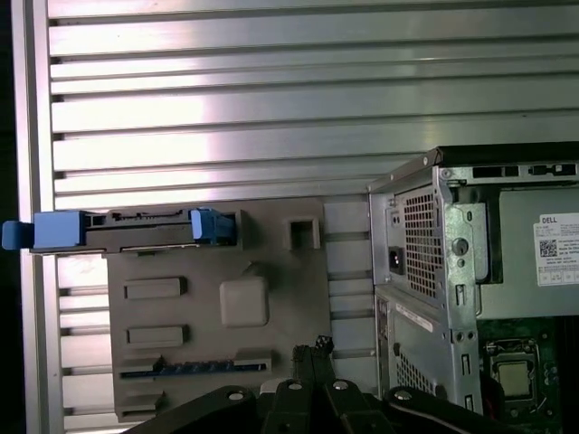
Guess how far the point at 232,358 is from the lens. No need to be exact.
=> 35cm
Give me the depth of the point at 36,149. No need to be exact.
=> 36cm
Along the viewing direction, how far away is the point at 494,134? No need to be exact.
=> 37cm
